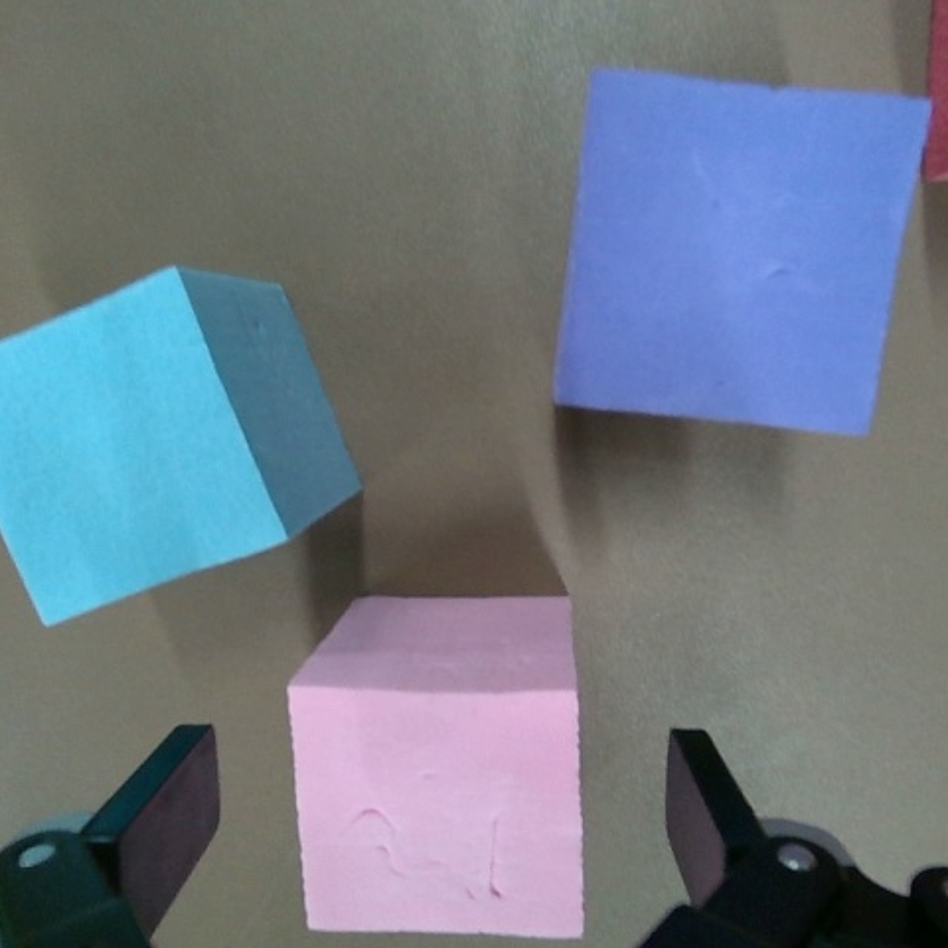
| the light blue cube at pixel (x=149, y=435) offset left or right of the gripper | 0.059m left |
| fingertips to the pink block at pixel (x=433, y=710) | 0.015m |
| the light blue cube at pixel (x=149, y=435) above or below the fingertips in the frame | above |
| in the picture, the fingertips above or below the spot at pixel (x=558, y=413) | below |
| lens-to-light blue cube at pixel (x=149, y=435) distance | 0.154m |
